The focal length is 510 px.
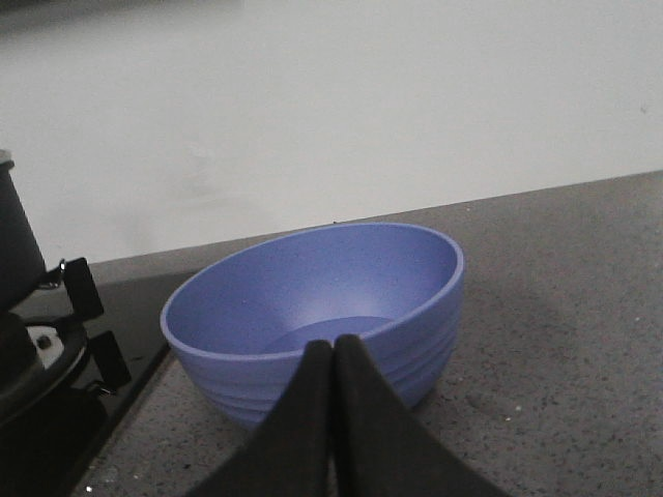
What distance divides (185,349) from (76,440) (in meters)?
0.132

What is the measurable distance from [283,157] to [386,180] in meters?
0.121

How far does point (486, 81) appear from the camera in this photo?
535mm

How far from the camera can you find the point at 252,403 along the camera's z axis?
20.1cm

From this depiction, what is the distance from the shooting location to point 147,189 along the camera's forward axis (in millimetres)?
597

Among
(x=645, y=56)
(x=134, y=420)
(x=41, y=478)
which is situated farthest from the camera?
(x=645, y=56)

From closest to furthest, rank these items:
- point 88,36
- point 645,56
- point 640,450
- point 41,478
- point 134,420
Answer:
point 640,450 → point 41,478 → point 134,420 → point 645,56 → point 88,36

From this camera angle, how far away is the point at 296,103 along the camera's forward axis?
0.557 meters

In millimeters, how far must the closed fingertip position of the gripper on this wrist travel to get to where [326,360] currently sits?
19

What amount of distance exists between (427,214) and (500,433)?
33.1cm

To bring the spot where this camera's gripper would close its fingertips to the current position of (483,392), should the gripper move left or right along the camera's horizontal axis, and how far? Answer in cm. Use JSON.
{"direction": "right", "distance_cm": 7.4}

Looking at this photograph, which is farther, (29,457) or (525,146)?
(525,146)

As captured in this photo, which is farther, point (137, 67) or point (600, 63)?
point (137, 67)

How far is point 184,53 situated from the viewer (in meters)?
0.548

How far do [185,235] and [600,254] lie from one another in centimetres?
44.3

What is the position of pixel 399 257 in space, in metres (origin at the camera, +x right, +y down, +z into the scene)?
(0.037, 0.011, 0.297)

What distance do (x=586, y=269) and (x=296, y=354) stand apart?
0.866 feet

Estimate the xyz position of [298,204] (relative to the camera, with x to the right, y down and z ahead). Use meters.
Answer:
(-0.043, -0.039, 0.594)

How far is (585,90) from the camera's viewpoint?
53.1 centimetres

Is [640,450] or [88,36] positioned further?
[88,36]

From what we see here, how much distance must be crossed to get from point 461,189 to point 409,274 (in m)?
0.313

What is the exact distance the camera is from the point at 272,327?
1.034ft

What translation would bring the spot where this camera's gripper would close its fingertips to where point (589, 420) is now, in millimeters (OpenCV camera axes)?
(112, 49, 109)

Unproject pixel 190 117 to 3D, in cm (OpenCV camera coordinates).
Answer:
(-16.2, -13.4, 56.8)

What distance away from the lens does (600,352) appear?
270mm

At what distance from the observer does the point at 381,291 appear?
12.20 inches

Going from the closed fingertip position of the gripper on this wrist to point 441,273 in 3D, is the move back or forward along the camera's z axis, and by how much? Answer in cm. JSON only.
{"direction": "forward", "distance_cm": 14.2}
